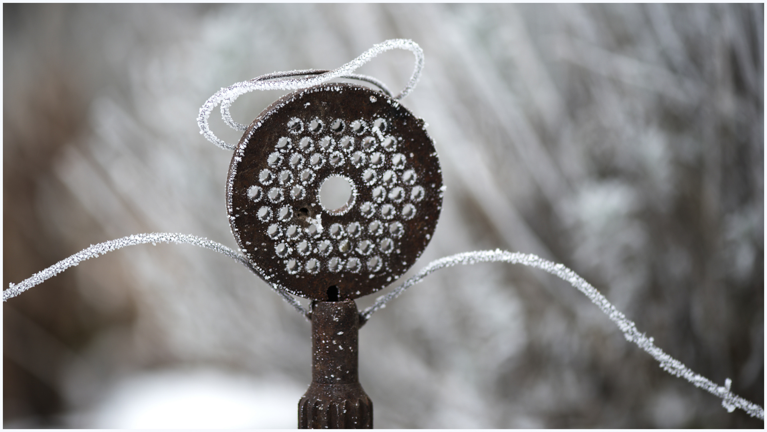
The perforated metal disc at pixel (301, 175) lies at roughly 8 in from the camera.
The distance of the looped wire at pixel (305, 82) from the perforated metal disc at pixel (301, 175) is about 1 in.
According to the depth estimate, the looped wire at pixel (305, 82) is 8 in from the camera.
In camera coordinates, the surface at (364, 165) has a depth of 8 in.
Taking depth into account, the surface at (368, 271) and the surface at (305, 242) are 1 in apart.
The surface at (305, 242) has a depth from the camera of 8 in.
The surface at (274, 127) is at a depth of 8 in.
